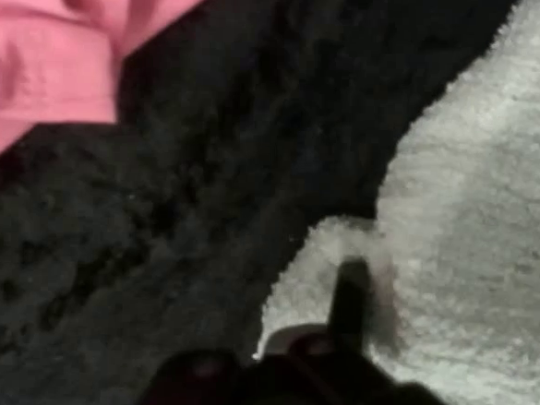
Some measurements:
(1) Which one's nearer, point [240, 171] or point [60, 107]? Answer in JSON.
Solution: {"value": "point [60, 107]"}
(2) Give me the direct distance from point [60, 107] to point [65, 316]. I need it in cm. Answer in JSON.
Solution: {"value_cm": 8.3}
(3) What distance is point [376, 5] from the camera at, in cm? Answer in JSON.
Solution: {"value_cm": 15.8}
(4) How far is point [376, 5] from point [240, 171], in cm? Answer in JSON.
Solution: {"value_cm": 5.4}
